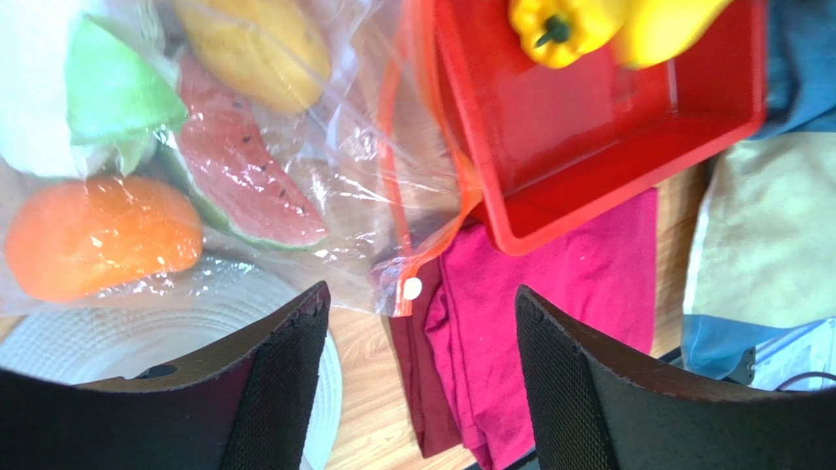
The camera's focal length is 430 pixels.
With columns numbered from the left edge, is the column shift that would bring the watermelon slice @ (x=236, y=176) to the centre negative or positive? positive
If a right-to-left scan line sweeps across the photo, does it pass the gripper after or before the yellow fruit @ (x=255, y=39)? before
Seen from the camera, would moving leftward make the gripper's sideways miss of the yellow fruit @ (x=255, y=39) worse? no
